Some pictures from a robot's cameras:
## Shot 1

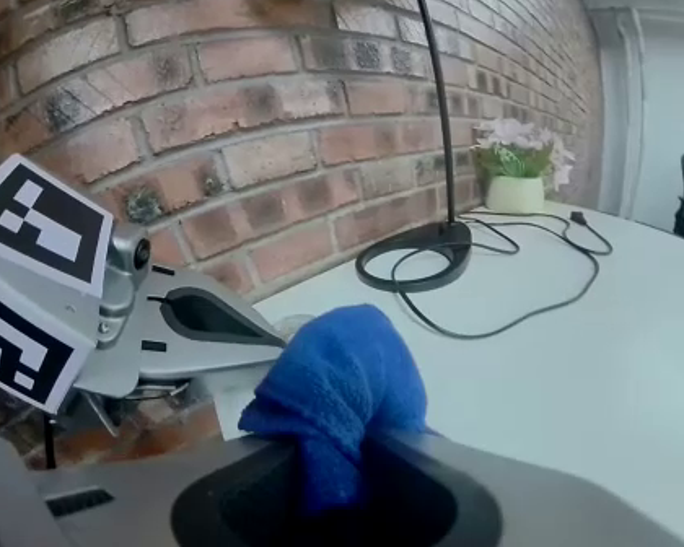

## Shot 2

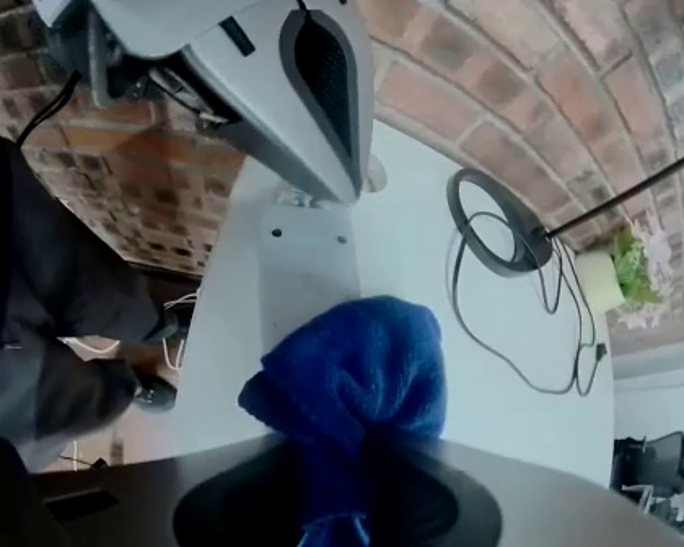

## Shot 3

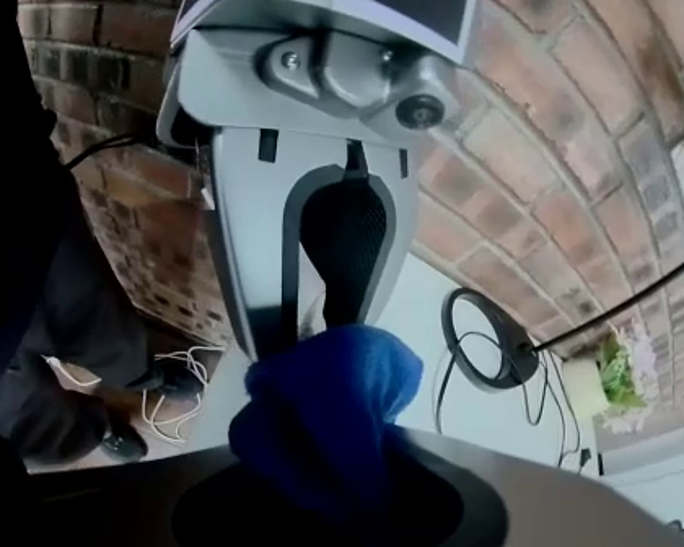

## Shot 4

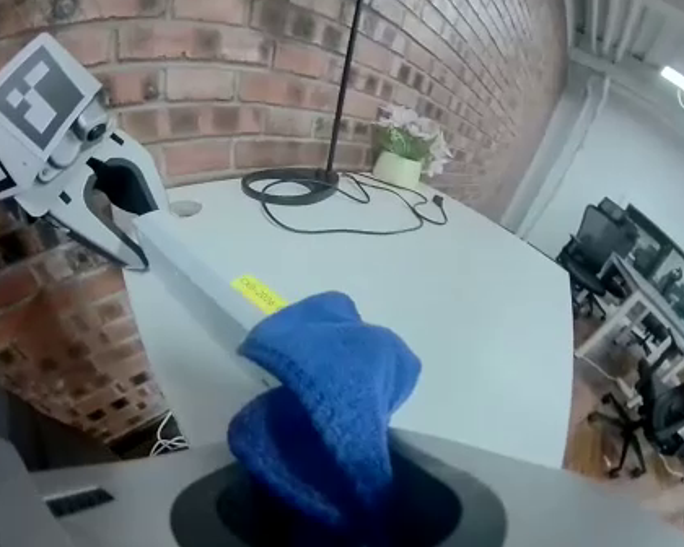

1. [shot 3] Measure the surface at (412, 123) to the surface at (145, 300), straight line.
81.6 cm
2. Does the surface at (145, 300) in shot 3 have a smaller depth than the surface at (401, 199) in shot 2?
No
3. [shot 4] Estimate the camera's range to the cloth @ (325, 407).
7.4 cm
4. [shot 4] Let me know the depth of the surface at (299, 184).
46.6 cm
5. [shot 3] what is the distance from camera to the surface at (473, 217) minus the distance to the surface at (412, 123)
18.5 cm
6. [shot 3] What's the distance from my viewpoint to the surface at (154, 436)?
55.2 cm
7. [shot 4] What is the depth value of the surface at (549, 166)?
254.7 cm
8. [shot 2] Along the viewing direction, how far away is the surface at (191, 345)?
11.6 cm
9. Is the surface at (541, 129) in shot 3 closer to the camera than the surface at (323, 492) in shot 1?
No
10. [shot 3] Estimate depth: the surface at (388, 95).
7.4 cm
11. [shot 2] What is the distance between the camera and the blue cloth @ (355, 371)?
9.4 cm
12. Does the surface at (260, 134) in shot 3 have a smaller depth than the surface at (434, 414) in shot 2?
Yes
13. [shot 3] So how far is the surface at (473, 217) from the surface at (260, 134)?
26.9 cm
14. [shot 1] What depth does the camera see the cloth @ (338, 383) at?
9.3 cm
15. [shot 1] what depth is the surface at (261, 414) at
8.4 cm
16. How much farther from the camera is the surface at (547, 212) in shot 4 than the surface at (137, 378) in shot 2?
213.3 cm
